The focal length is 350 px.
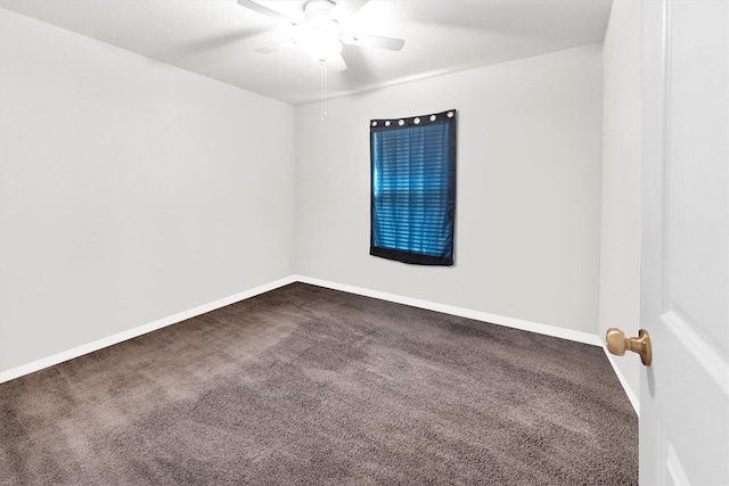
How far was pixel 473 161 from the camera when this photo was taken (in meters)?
3.29

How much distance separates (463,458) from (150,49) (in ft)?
11.8

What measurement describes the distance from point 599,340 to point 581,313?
24 centimetres

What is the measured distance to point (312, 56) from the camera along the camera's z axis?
2.35 m

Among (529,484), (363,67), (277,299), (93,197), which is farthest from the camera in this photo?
(277,299)

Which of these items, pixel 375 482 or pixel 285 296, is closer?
pixel 375 482

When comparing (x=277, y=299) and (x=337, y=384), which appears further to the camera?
(x=277, y=299)

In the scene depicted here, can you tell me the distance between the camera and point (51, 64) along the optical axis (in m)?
2.44

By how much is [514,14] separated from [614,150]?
112cm

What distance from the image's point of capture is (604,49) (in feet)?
8.54

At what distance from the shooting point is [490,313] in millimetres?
3307

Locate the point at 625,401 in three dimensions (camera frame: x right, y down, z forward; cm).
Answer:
(152, 92, 201)

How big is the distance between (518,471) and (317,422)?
3.27 feet

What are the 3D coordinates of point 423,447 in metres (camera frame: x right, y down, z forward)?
(0.28, 0.99, 1.67)

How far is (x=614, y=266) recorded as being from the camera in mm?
2256

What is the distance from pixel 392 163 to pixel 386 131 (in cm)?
35

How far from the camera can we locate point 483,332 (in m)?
3.07

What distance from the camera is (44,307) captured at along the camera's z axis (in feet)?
8.13

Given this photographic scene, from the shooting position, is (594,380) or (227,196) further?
(227,196)

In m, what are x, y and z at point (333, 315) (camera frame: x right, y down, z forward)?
(-0.32, 0.74, 3.49)

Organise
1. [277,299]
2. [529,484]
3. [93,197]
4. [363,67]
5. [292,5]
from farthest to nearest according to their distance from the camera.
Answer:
[277,299] > [363,67] > [93,197] > [292,5] > [529,484]

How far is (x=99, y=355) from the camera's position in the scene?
8.73 ft

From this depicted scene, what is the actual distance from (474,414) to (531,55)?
284 cm
